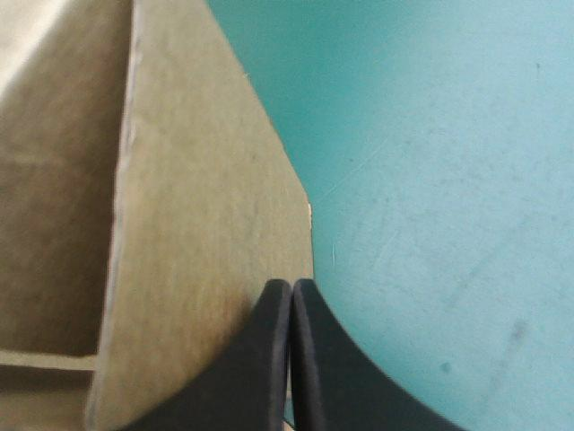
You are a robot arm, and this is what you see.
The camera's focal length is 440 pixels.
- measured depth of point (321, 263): 0.243 m
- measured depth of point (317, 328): 0.092 m
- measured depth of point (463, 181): 0.243 m
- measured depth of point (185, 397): 0.067 m
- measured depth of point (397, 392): 0.070 m
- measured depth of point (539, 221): 0.229 m
